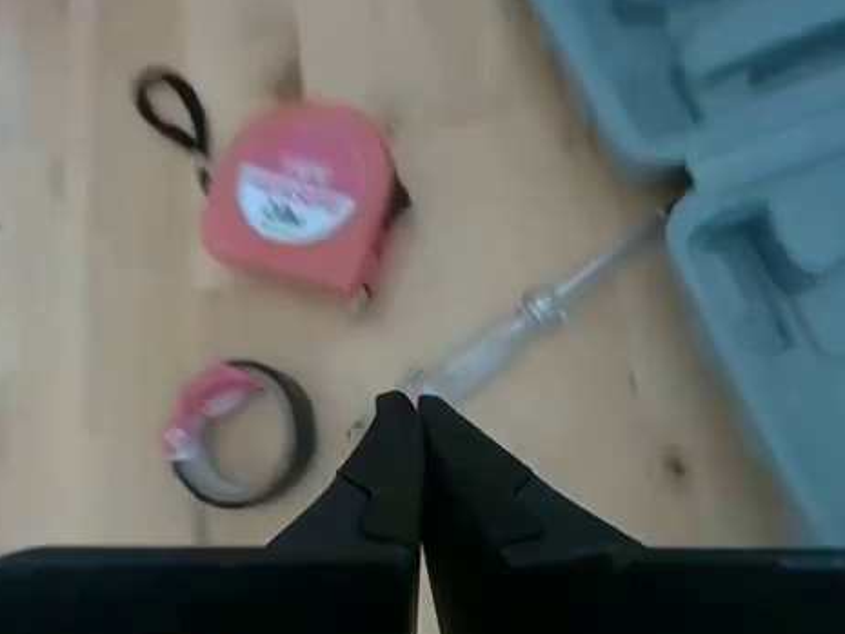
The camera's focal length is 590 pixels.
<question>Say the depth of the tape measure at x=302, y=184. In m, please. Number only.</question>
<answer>0.179</answer>
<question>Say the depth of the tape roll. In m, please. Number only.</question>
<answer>0.178</answer>
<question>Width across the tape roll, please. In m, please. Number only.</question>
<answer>0.045</answer>
